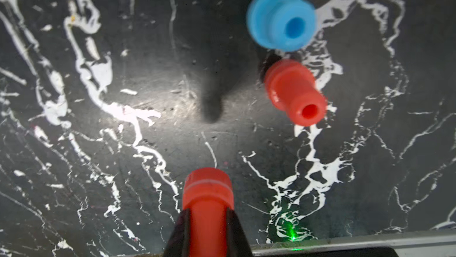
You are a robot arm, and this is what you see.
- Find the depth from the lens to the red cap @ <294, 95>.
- Approx. 0.09 m.
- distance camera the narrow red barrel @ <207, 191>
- Approx. 0.09 m.
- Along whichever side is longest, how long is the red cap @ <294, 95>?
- Approx. 0.04 m.
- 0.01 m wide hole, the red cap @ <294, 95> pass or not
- No.
